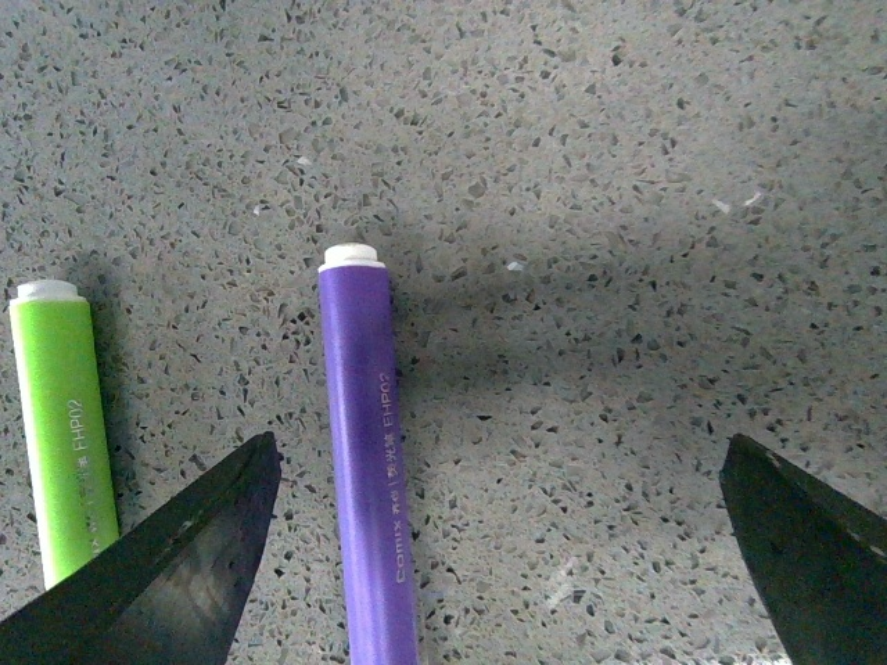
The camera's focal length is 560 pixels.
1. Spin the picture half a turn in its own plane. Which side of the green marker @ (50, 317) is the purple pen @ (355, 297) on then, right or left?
left
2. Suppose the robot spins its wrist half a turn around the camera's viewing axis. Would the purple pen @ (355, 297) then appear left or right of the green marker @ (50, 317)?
left
